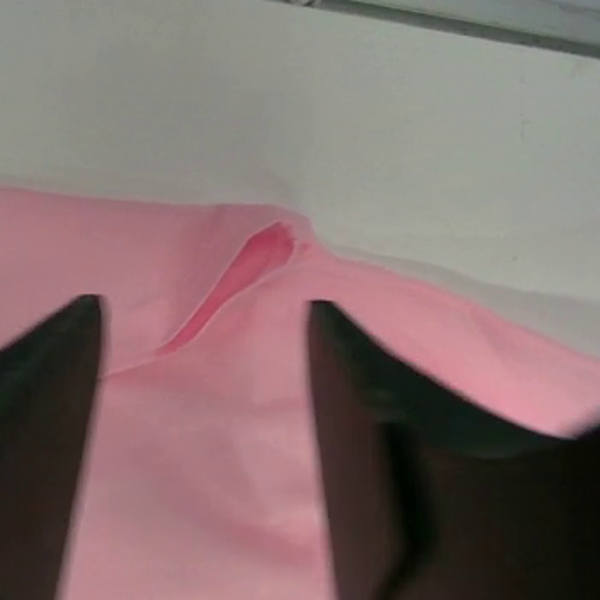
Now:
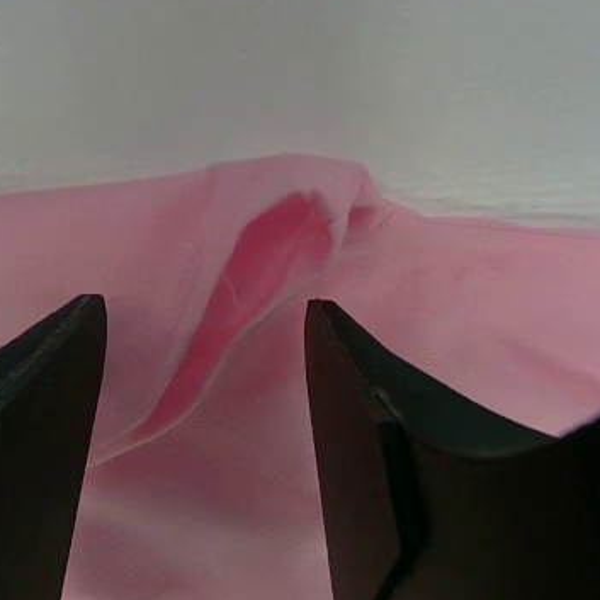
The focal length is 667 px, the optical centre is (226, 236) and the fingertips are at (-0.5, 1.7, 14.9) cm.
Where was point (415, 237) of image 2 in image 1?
[329, 263]
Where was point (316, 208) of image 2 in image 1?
[286, 234]
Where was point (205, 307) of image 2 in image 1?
[217, 282]
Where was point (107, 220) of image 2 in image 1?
[151, 224]
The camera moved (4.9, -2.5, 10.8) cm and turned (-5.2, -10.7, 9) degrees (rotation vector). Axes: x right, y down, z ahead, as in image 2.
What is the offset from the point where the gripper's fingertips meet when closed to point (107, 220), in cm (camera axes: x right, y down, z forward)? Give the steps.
Match in image 1: (151, 224)
Lens distortion: small
With the camera's turn undone = (151, 224) rotated by (5.2, 10.7, -9) degrees = (270, 166)
Shift in x = 270 - 107 = 163 px
Pixels from centre = 270 - 226 = 44 px
Depth = (focal length · move right - pixels from centre · move ahead) / shift = (667 · 4.9 - 44 · 10.8) / 163 = (3268.3 - 475.2) / 163 = 2793.1 / 163 = 17.1 cm
Right of the camera = (x - centre x) · depth / focal length = (107 - 226) · 17.1 / 667 = -3.1 cm
Down from the camera = (y - centre y) · depth / focal length = (220 - 236) · 17.1 / 667 = -0.4 cm
From the fingertips = (right, down, depth) - fingertips = (-3.1, -0.4, 17.1) - (-0.5, 1.7, 14.9) = (-2.6, -2.1, 2.2) cm
Is that point where the fingertips would close? no
